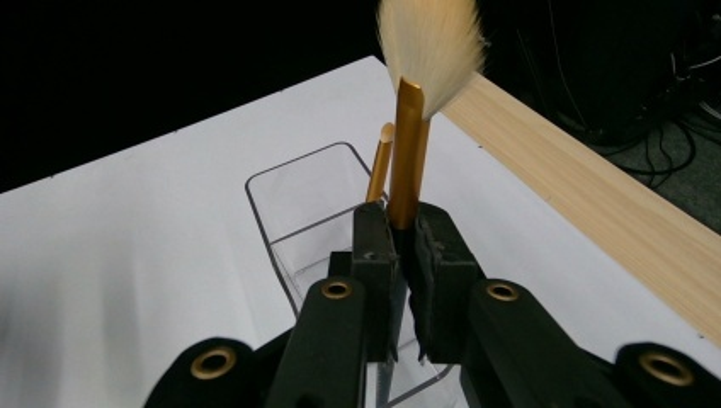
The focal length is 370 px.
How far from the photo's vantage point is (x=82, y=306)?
277 millimetres

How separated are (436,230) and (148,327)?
0.838ft

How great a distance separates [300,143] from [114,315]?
0.21 metres

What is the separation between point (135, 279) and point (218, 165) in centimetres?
12.8

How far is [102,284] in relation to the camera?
288 millimetres

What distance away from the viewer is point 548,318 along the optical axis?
61mm

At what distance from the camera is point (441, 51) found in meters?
0.08

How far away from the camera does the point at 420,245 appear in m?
0.09

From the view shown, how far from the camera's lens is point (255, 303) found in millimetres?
263

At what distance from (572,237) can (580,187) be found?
80 millimetres

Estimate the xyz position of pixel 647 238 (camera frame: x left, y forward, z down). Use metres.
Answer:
(-0.226, 0.289, 0.027)

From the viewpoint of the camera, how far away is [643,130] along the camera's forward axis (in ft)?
3.93

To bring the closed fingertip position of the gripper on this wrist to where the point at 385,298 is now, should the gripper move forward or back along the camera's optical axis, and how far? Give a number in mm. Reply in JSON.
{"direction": "back", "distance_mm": 36}

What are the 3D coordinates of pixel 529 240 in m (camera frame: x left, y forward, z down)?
(-0.125, 0.272, 0.027)

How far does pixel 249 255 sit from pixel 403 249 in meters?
0.22

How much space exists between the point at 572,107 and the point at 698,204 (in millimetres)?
467

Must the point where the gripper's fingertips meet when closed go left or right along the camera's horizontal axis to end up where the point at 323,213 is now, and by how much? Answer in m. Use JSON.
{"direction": "left", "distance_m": 0.030}

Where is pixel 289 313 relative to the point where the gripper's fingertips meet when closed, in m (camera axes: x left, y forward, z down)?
(0.058, 0.143, 0.069)

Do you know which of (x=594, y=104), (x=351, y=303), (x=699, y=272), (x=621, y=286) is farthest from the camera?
(x=594, y=104)

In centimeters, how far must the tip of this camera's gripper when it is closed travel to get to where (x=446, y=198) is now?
20.4

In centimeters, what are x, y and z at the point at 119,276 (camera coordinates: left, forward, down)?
(19.0, 29.1, 5.7)

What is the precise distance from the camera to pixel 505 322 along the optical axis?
6.0 cm

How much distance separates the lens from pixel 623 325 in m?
0.23

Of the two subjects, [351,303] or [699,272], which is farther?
[699,272]

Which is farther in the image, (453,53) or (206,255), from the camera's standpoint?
(206,255)

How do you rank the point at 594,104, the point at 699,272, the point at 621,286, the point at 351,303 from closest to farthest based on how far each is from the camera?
1. the point at 351,303
2. the point at 621,286
3. the point at 699,272
4. the point at 594,104
